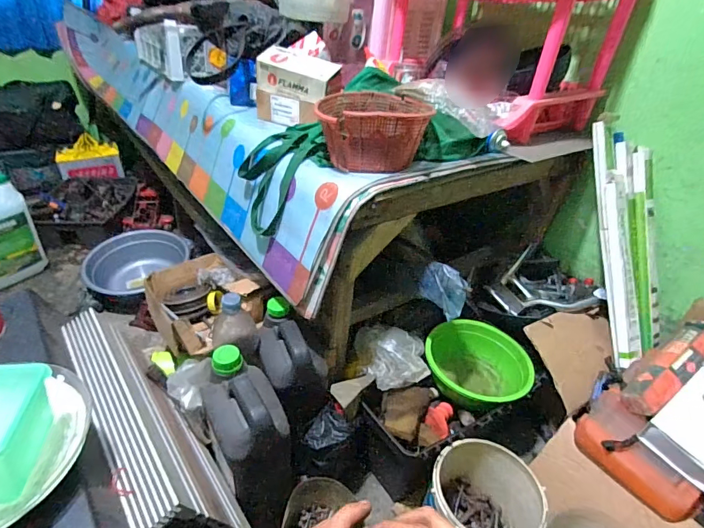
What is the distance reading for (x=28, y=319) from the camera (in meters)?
0.60

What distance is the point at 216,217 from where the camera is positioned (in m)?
0.92

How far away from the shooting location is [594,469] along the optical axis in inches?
30.05

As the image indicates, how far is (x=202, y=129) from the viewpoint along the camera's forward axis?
0.99 m

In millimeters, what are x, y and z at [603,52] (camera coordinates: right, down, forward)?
(544, -459, 909)

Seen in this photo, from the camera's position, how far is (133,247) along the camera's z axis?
1307 mm

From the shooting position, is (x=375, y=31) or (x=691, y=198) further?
(x=375, y=31)

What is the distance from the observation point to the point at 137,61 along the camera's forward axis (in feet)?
4.48

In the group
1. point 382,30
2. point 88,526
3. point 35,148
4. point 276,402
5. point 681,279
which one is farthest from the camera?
point 35,148

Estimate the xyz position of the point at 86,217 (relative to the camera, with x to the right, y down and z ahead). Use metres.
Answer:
(-0.949, -0.167, 1.455)

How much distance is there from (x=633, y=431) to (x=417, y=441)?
377mm

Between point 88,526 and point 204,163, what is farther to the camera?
point 204,163

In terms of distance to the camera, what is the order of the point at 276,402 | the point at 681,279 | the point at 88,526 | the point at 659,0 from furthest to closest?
the point at 681,279
the point at 659,0
the point at 276,402
the point at 88,526

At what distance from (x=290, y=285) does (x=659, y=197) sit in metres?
0.83

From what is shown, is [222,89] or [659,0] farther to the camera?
[222,89]

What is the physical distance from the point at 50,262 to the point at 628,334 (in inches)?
64.18

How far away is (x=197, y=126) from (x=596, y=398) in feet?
3.56

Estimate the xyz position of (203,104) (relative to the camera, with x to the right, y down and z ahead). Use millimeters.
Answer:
(-371, -398, 1023)

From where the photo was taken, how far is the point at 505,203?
102.3cm

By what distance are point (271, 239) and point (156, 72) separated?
0.86 meters

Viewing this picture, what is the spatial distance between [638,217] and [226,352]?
35.61 inches

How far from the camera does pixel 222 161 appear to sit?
89.8 cm

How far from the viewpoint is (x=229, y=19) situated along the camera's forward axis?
918 millimetres
